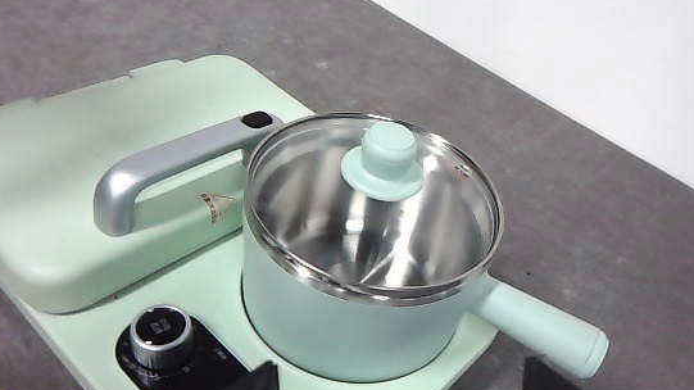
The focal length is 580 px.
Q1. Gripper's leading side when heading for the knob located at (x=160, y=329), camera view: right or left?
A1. left

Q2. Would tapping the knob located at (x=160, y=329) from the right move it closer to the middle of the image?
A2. no

